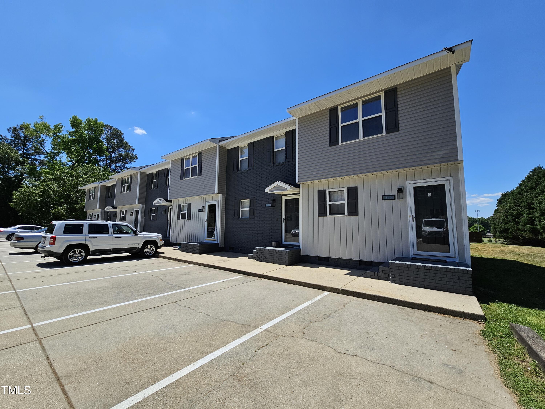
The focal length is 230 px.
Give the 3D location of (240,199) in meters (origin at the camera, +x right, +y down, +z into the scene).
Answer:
(-1.68, -0.26, 12.12)

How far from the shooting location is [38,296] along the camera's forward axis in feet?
16.9

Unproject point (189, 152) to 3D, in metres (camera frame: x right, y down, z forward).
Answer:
(-5.07, -3.22, 14.03)

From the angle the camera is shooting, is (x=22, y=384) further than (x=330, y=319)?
No

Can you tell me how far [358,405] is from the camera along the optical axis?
1984mm

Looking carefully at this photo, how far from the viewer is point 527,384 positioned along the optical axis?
224 cm

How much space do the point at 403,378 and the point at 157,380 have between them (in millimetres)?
2524

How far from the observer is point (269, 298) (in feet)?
16.6

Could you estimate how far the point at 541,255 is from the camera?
10.3m

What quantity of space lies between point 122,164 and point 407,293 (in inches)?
1991

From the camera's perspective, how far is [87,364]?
258 cm

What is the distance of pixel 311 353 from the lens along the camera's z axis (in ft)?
9.34

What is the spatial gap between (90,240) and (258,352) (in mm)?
9936

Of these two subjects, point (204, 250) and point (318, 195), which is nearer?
point (318, 195)

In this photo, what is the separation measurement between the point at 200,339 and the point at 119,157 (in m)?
49.5

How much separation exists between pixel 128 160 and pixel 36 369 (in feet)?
164

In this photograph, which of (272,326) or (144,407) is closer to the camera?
(144,407)

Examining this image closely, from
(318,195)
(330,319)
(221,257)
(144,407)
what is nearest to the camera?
(144,407)

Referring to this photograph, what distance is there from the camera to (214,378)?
2354 millimetres

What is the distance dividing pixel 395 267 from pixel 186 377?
522cm

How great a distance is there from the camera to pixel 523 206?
60.0 ft

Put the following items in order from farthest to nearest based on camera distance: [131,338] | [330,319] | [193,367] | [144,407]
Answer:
[330,319] > [131,338] > [193,367] > [144,407]

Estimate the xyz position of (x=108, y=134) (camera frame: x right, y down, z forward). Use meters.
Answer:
(-29.97, -12.78, 41.72)
